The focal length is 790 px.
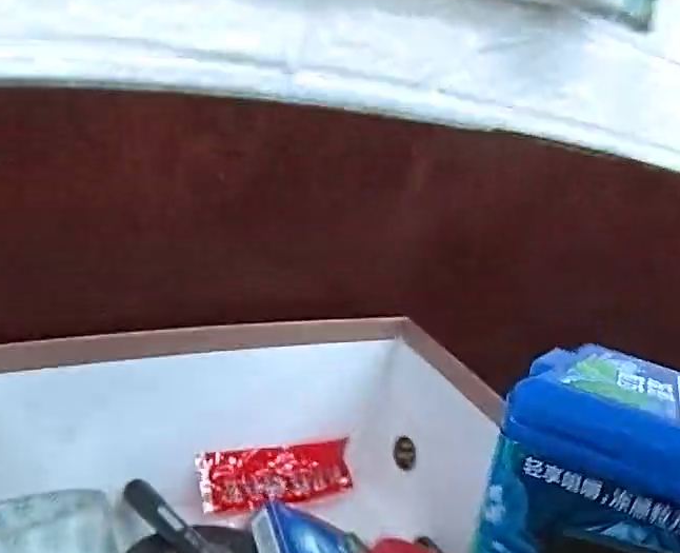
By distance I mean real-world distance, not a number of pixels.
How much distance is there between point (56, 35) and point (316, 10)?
13.9 cm

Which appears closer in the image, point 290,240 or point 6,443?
point 6,443

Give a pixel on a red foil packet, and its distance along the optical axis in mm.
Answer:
(275, 473), 449 mm

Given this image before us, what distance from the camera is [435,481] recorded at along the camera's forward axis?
0.438 meters

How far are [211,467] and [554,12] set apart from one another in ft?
1.209

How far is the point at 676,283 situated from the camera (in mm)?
660

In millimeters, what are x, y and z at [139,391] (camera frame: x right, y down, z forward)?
(-102, 56, 389)

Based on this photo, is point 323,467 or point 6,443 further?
point 323,467

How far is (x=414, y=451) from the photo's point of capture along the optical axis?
1.486 feet

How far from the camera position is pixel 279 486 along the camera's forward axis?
0.450 metres

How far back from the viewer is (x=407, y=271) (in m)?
0.479

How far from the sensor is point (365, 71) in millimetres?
440

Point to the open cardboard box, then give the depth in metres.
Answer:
[139,388], 0.389 metres

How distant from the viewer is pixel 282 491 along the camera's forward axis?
1.474ft

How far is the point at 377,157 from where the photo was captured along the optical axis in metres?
0.437

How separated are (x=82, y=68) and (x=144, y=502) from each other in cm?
22.1

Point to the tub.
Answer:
[618,463]

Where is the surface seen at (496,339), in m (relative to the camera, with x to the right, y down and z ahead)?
(0.110, 0.043, 0.549)

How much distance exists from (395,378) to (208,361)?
12.0 centimetres
